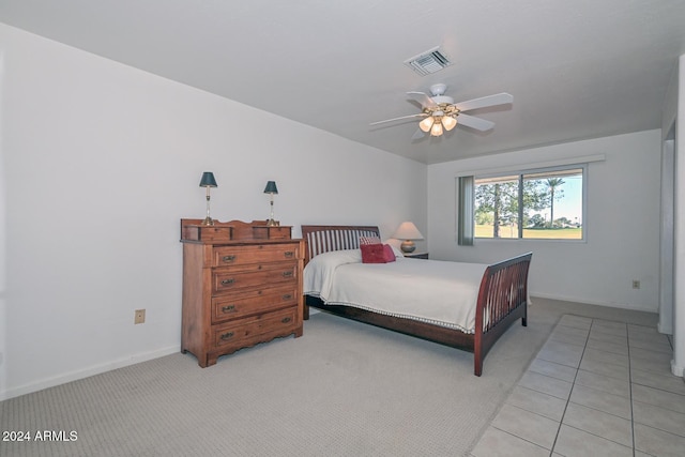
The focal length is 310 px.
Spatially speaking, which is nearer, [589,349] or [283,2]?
[283,2]

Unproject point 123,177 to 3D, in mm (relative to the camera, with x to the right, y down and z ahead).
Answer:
(-1876, -440, 2691)

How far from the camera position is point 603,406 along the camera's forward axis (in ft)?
6.94

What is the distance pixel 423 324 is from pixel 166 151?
2896mm

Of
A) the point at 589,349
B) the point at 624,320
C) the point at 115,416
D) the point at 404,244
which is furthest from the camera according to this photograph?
the point at 404,244

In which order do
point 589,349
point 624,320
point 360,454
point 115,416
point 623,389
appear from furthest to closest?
point 624,320
point 589,349
point 623,389
point 115,416
point 360,454

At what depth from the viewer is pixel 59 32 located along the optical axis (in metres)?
2.25

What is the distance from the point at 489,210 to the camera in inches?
239

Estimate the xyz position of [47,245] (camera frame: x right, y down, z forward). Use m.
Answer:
(-2.20, 0.13, 2.34)

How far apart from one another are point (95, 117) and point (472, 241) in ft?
19.4

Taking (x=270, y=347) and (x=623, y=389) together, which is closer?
(x=623, y=389)

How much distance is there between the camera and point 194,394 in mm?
2242

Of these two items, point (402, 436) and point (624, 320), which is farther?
point (624, 320)

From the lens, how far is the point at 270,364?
2.73 metres

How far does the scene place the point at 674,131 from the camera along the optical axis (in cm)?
300

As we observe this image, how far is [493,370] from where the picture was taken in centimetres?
264

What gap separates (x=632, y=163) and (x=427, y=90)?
3.73 metres

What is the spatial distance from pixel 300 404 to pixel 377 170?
4.11m

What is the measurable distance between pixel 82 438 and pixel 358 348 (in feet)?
6.91

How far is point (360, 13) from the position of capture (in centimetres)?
199

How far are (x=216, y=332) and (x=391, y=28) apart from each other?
2.73 metres

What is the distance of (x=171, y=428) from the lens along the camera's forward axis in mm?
1863

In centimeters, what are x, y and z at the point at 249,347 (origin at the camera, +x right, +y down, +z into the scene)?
(-89, 114, 303)
